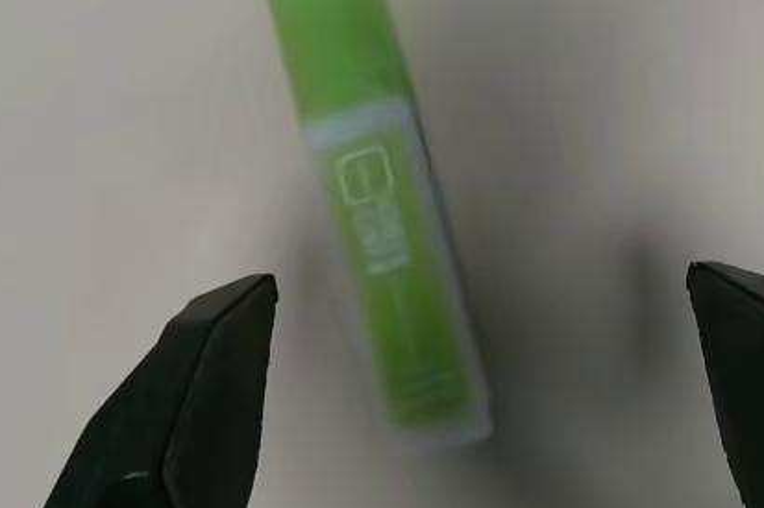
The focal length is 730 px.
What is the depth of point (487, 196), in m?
0.157
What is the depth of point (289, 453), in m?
0.167
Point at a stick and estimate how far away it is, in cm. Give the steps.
Pixel: (376, 202)
Edge pixels: (336, 219), (437, 190)
Apparent size = √((437 - 336)² + (219 - 190)²) = 105 px
True size ≈ 2.3 cm
Distance from the camera = focal length × true size / apparent size = 730 × 2.3 / 105 = 16.0 cm
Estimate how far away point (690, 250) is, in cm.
14.8
